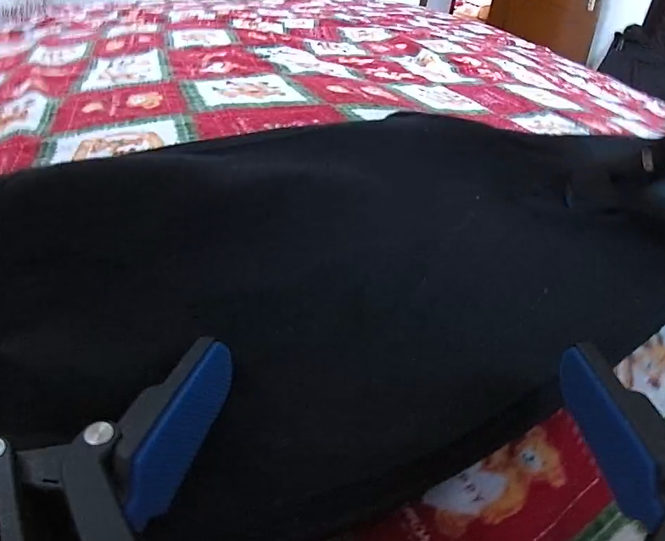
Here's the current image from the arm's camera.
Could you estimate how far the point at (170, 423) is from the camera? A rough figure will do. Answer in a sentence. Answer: Measured from the camera, the point at (170, 423) is 79 millimeters away.
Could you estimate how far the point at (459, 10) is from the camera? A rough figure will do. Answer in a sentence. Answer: Measured from the camera, the point at (459, 10) is 4078 millimeters away.
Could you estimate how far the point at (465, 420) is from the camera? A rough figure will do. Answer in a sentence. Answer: Measured from the camera, the point at (465, 420) is 112 millimeters away.
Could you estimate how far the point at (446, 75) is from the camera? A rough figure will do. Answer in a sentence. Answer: Measured from the camera, the point at (446, 75) is 482 millimeters away.
